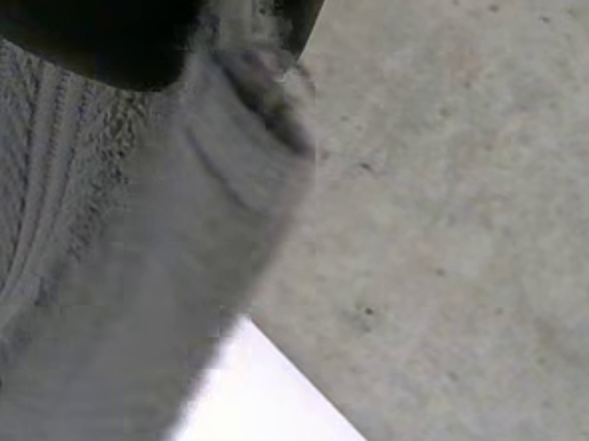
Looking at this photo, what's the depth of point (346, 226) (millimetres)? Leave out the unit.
665
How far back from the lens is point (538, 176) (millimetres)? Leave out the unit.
598
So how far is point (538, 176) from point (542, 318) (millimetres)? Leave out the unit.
104
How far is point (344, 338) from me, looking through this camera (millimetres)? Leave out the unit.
662
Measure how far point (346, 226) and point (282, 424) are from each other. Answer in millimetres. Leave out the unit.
168
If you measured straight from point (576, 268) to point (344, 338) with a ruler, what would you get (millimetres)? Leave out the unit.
190
